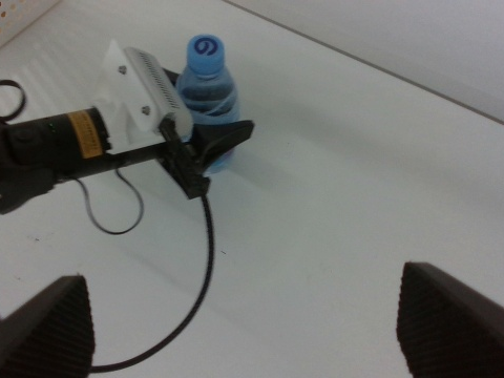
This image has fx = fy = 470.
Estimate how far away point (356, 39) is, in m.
0.642
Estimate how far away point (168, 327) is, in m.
0.443
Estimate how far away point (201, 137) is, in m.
0.424
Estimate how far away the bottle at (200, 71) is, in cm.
41.9
